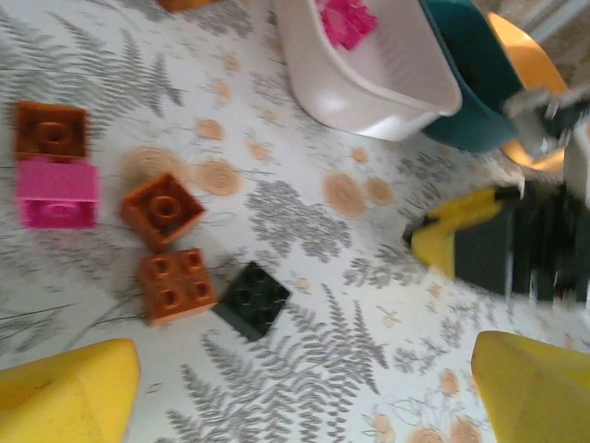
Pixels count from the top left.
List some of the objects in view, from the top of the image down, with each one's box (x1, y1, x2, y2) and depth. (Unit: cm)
white plastic bin: [274, 0, 462, 141], 39.6 cm
teal plastic bin: [422, 0, 524, 152], 48.3 cm
pink toy brick: [322, 8, 348, 47], 34.2 cm
orange toy brick: [14, 102, 87, 162], 18.1 cm
pink toy brick: [17, 157, 100, 229], 15.6 cm
orange toy brick: [121, 174, 206, 254], 19.6 cm
orange toy brick: [138, 248, 218, 326], 17.7 cm
black toy brick: [213, 262, 290, 341], 19.4 cm

